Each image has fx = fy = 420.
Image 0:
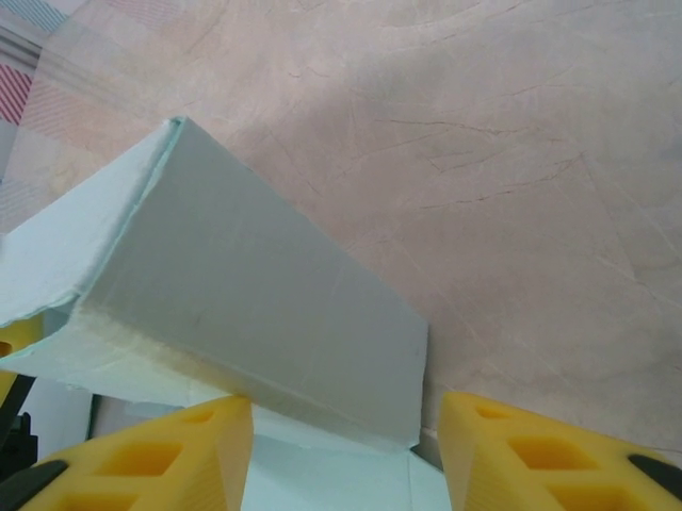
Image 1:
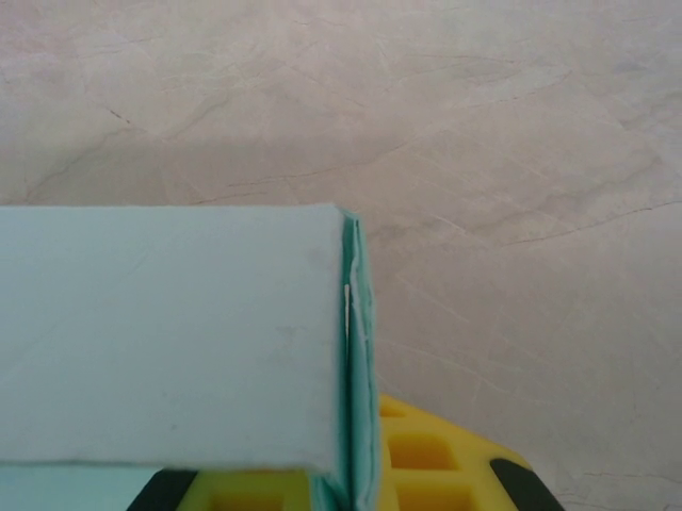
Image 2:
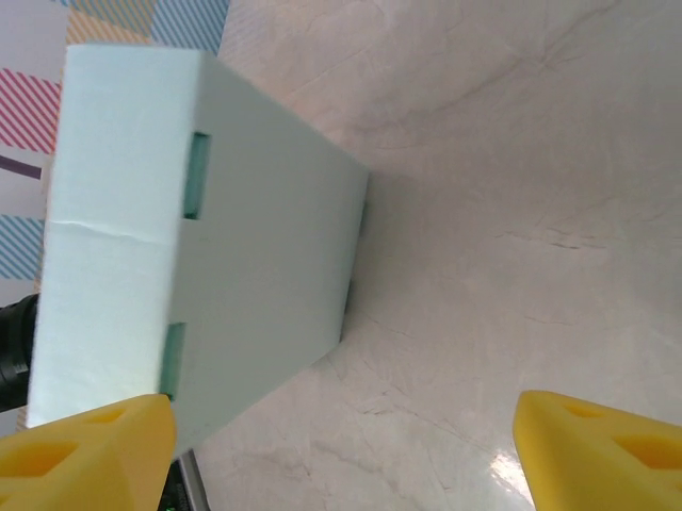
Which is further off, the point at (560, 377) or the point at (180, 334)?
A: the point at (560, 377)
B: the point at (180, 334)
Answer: A
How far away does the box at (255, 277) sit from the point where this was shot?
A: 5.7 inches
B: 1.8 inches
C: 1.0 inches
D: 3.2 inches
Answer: A
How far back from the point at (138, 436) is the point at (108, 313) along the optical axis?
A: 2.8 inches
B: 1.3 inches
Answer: B
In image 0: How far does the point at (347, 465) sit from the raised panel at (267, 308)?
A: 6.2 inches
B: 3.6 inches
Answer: B
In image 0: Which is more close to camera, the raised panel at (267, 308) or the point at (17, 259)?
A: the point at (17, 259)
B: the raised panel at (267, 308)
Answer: B
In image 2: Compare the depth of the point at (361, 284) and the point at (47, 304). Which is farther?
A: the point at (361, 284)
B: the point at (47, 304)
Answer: A
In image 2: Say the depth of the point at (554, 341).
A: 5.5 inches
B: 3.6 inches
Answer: A
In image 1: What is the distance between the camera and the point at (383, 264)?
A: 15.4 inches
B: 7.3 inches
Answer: B
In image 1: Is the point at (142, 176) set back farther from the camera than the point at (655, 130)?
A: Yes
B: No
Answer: A
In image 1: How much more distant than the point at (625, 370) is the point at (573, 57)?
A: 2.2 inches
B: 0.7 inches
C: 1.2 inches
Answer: A
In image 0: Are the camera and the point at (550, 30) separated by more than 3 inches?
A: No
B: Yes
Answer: B
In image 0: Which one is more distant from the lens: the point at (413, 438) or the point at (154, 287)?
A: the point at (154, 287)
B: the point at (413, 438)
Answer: B
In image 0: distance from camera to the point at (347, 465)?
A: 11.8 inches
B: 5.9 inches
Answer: B
